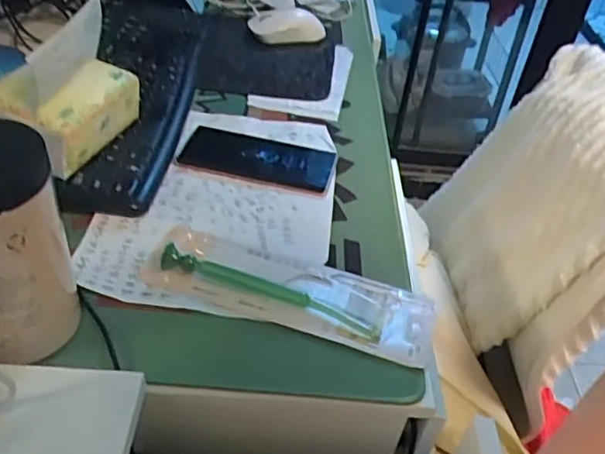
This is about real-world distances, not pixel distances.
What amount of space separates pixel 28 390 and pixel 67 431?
0.123 feet

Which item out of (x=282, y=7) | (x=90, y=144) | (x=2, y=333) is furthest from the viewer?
(x=282, y=7)

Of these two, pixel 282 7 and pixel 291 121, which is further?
pixel 282 7

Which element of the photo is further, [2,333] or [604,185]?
[604,185]

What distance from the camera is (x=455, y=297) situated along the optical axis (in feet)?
2.488

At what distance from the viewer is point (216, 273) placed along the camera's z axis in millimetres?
473

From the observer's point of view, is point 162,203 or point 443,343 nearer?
point 162,203

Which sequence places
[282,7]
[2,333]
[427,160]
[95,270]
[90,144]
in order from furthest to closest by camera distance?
[427,160] > [282,7] > [90,144] > [95,270] > [2,333]

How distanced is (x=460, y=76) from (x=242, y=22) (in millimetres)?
1263

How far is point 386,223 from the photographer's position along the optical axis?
567 mm

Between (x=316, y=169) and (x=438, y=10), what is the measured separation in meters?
1.603

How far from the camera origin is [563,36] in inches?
64.69

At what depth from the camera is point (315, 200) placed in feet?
1.887

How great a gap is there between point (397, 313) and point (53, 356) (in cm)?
25.7

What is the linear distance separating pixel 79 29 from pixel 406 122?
5.098 feet

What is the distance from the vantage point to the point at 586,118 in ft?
2.010

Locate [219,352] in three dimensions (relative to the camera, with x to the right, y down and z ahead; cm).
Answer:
(-6.0, 9.2, 43.1)

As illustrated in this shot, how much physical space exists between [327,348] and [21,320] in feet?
0.689

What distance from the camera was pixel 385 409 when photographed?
413 millimetres

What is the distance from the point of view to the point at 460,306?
75.4cm

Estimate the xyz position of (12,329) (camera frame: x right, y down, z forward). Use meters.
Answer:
(-0.186, 0.066, 0.378)

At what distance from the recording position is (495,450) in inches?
15.59

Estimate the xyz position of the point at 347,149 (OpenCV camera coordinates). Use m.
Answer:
(0.050, -0.087, 0.661)
